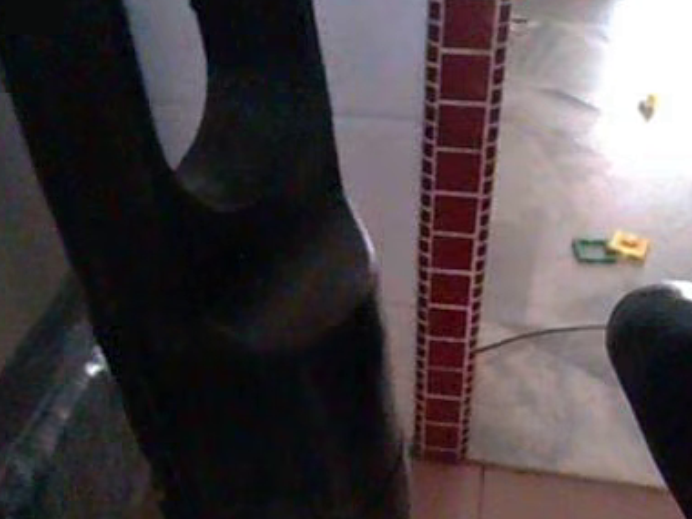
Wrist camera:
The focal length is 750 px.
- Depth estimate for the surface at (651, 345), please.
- Approximately 95 millimetres.
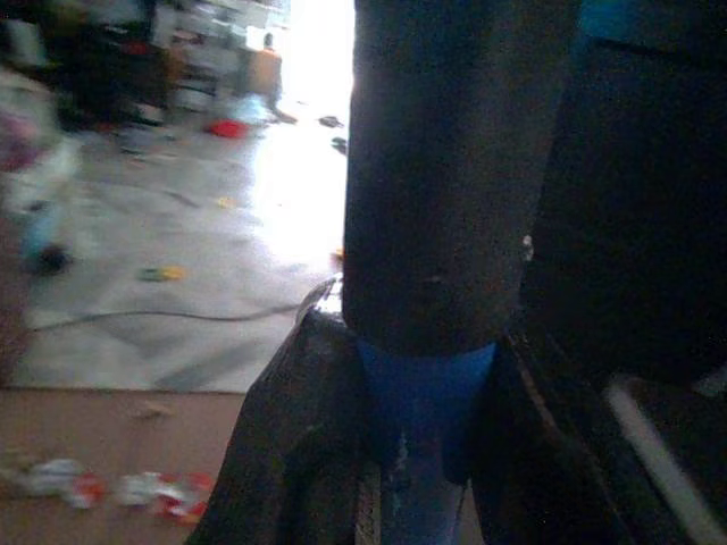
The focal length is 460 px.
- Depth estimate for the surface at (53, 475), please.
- Approximately 916 millimetres.
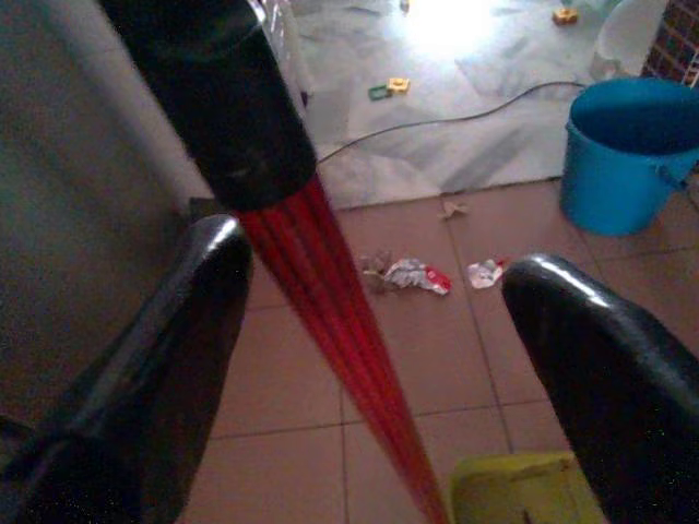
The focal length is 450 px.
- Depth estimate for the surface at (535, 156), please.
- Approximately 1200 millimetres.
